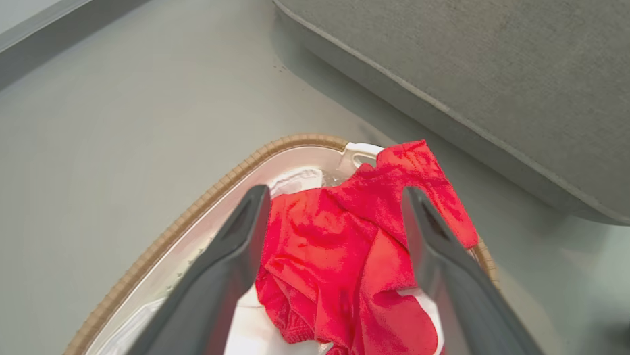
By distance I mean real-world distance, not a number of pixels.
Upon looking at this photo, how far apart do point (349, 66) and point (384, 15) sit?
0.087 m

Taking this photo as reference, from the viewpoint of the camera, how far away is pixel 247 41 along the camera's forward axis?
0.607 m

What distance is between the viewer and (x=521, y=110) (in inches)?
12.07

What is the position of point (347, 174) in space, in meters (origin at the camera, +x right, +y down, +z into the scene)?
(0.032, -0.003, 0.317)

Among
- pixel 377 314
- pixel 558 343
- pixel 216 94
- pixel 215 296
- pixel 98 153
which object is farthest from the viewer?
pixel 216 94

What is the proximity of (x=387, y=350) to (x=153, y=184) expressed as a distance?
38.1 cm

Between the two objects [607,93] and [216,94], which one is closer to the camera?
[607,93]

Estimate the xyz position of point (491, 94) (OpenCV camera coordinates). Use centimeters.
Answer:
(17.4, -8.2, 31.7)

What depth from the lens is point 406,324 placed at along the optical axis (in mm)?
222

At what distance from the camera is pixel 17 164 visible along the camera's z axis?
1.487ft

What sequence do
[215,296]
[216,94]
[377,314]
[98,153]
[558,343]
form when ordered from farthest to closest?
1. [216,94]
2. [98,153]
3. [558,343]
4. [377,314]
5. [215,296]

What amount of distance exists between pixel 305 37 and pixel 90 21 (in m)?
0.422

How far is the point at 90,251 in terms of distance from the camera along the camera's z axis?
0.407 metres

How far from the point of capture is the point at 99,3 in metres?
0.607

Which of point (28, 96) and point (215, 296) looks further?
point (28, 96)

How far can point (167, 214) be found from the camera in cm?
43.7

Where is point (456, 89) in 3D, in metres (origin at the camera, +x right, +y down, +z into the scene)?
(0.148, -0.092, 0.340)

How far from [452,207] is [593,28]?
0.181m

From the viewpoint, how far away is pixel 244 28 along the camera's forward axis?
621 millimetres

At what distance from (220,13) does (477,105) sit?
515 millimetres

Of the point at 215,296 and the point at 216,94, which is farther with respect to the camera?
the point at 216,94

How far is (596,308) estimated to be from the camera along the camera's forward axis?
1.095 feet

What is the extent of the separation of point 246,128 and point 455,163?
0.311 m
